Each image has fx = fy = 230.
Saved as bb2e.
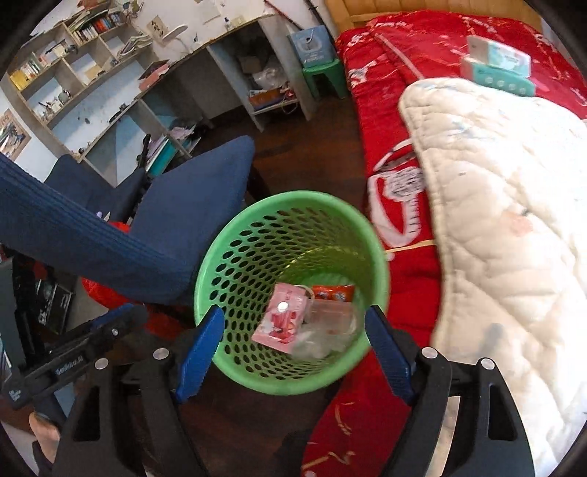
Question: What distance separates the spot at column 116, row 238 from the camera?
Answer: 22.1 cm.

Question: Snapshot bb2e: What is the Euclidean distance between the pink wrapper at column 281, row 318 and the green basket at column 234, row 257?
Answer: 13.7 cm.

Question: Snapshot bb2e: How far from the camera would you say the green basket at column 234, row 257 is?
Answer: 36.5 cm.

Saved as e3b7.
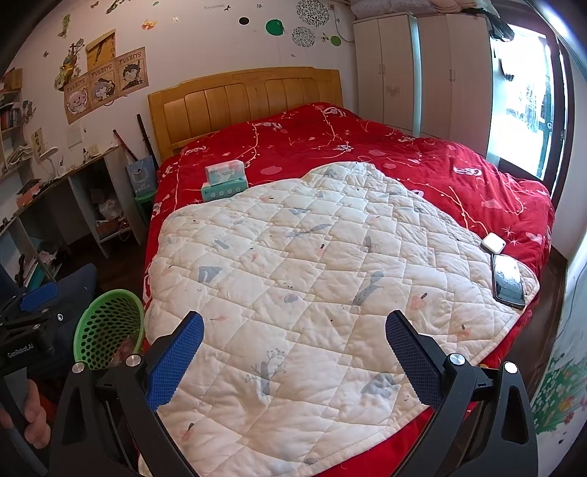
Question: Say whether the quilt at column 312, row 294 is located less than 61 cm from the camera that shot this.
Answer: Yes.

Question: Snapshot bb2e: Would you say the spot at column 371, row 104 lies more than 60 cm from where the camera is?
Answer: No.

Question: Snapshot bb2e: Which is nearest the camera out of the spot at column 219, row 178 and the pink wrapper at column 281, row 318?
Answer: The pink wrapper at column 281, row 318.

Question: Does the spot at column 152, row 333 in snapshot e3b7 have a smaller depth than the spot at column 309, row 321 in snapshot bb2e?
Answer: Yes.

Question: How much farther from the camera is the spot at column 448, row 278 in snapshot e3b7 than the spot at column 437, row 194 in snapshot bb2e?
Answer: 14.6 cm.

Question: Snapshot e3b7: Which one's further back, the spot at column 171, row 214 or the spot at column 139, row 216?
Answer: The spot at column 139, row 216.

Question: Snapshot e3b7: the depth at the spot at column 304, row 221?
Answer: 51.8 cm.

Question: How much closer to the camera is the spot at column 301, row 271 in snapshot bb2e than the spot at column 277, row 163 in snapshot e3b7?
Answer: 42.1 cm.

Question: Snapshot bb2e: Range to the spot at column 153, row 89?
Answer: 132.7 cm.

